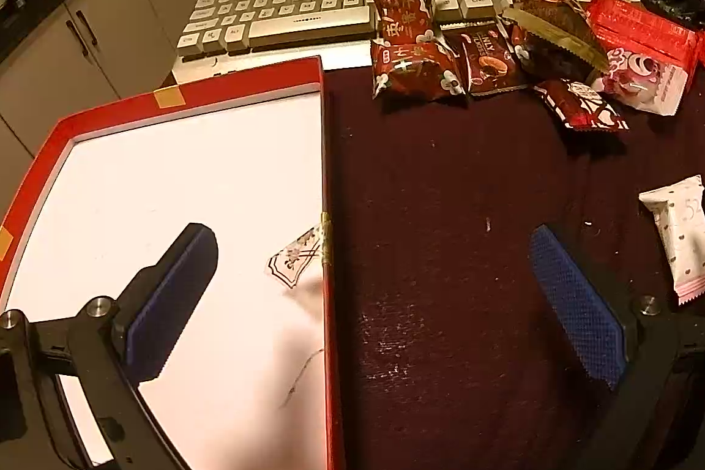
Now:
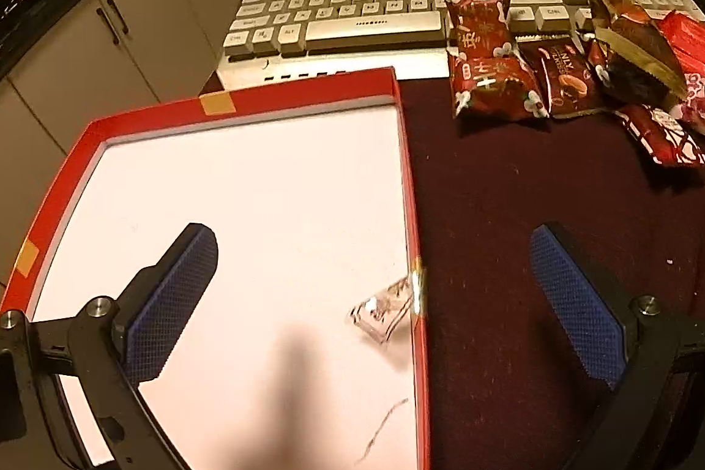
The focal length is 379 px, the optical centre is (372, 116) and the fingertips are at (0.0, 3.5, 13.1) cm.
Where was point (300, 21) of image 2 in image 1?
[245, 22]
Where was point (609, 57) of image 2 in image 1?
[526, 37]
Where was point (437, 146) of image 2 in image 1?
[359, 126]
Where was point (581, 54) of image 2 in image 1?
[504, 37]
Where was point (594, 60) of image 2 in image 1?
[514, 41]
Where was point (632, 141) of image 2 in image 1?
[549, 112]
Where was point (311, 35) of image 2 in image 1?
[254, 33]
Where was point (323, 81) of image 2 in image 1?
[259, 72]
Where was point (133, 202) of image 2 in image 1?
[96, 190]
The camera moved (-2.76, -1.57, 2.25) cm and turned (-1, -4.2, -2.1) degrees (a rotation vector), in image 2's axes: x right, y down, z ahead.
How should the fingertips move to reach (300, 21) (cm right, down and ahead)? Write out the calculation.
In image 1: (245, 22)
Lens distortion: too large to triangulate
Estimated depth ≈ 29.5 cm
Right of the camera ≈ -5.8 cm
Down from the camera ≈ -7.6 cm
Offset = (right, down, depth) - fingertips = (-5.8, -7.6, 29.5) - (0.0, 3.5, 13.1) = (-5.8, -11.1, 16.4) cm
Is that point where the fingertips would close? no
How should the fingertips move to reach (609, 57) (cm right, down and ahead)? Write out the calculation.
In image 1: (526, 37)
Lens distortion: too large to triangulate
Estimated depth ≈ 20.5 cm
Right of the camera ≈ 15.1 cm
Down from the camera ≈ -3.7 cm
Offset = (right, down, depth) - fingertips = (15.1, -3.7, 20.5) - (0.0, 3.5, 13.1) = (15.1, -7.2, 7.4) cm
Is that point where the fingertips would close? no
